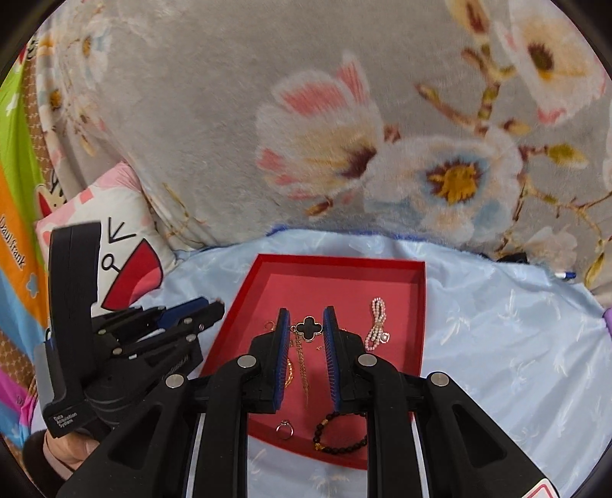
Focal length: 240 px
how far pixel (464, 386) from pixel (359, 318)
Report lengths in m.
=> 0.164 metres
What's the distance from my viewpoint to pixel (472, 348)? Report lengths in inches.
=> 8.6 inches
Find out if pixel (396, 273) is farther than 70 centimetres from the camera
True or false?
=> false
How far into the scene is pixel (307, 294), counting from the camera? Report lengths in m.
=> 0.343 metres
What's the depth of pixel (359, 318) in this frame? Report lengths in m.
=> 0.295 metres
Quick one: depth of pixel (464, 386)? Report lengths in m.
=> 0.199 metres
